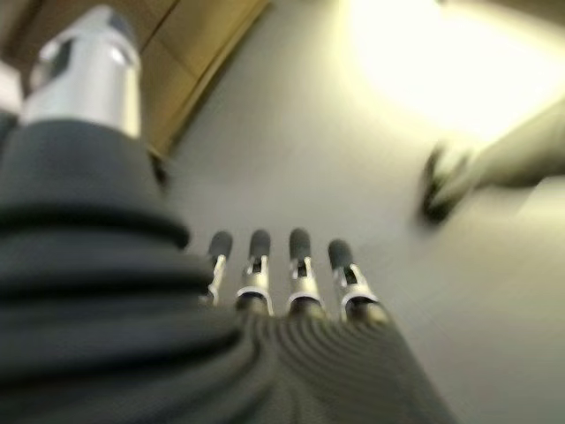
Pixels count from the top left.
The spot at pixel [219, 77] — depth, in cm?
58.1
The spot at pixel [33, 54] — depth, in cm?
30.3
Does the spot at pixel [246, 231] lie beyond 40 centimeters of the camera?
yep
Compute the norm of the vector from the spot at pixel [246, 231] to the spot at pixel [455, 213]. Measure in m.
0.369
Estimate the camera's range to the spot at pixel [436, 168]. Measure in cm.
43.9
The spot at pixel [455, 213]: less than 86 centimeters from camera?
yep
